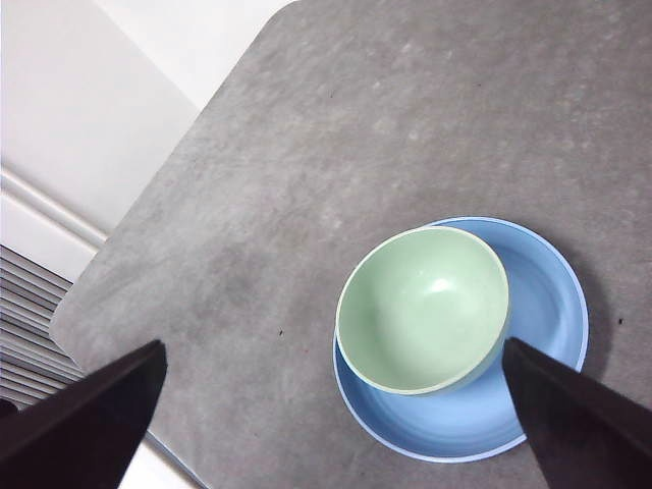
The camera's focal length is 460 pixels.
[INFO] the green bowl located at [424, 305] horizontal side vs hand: right
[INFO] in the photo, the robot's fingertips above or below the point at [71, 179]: below
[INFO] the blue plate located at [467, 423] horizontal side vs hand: right
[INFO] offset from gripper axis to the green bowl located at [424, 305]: right: 8 cm / down: 12 cm
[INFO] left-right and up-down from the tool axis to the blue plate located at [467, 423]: right: 9 cm / down: 17 cm
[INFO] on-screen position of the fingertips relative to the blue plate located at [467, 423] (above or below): above
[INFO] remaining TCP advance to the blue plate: 16 cm
